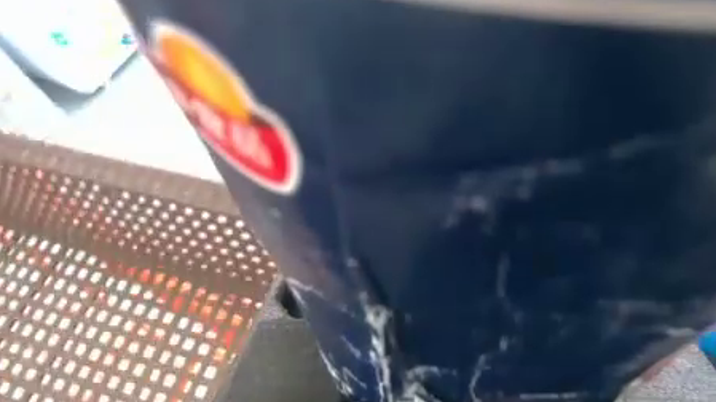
Tell me how far into the scene pixel (x=8, y=152) sits, measured from the camera. Use inches. Answer in a sentence.
Answer:
Pixel (x=8, y=152) has a depth from the camera of 13.9 inches.
What distance is pixel (x=265, y=276) from the camera at in inches? Answer in a sentence.
Answer:
The depth at pixel (x=265, y=276) is 13.0 inches.
What is the distance between the camera and pixel (x=233, y=324) in inches? Answer in a sentence.
Answer:
In camera coordinates, pixel (x=233, y=324) has a depth of 13.3 inches.
